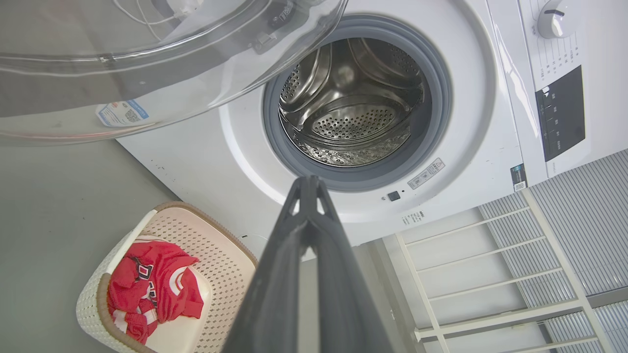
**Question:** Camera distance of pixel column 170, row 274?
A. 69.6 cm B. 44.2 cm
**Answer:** B. 44.2 cm

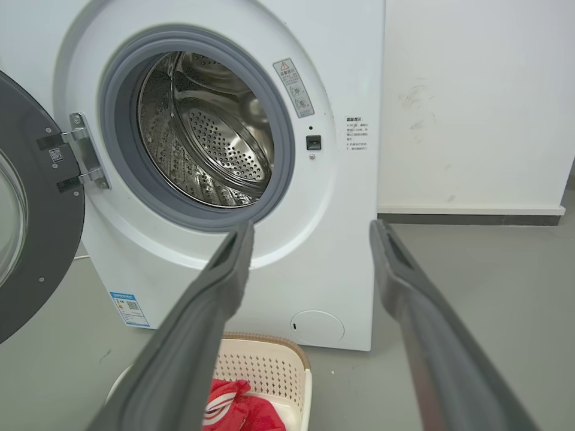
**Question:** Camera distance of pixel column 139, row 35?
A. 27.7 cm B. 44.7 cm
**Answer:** B. 44.7 cm

